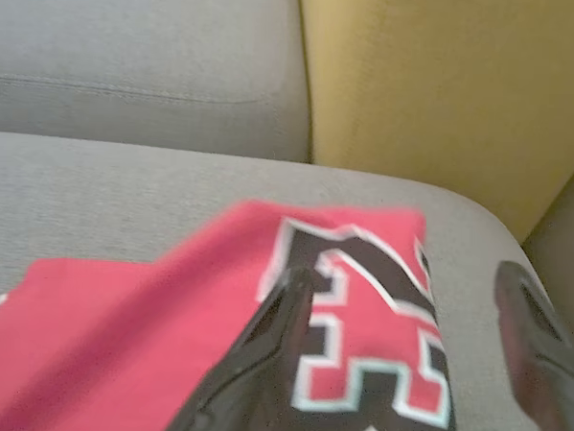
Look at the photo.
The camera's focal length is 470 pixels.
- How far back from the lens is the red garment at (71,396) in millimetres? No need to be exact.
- About 218 mm from the camera.
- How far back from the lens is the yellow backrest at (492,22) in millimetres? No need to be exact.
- About 367 mm from the camera.
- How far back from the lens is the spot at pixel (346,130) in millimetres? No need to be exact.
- About 481 mm from the camera.
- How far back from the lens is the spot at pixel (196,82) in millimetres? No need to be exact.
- About 511 mm from the camera.
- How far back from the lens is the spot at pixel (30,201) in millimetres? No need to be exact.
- About 333 mm from the camera.
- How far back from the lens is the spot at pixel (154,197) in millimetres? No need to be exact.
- About 352 mm from the camera.
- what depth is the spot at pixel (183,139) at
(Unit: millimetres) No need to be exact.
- 501 mm, roughly.
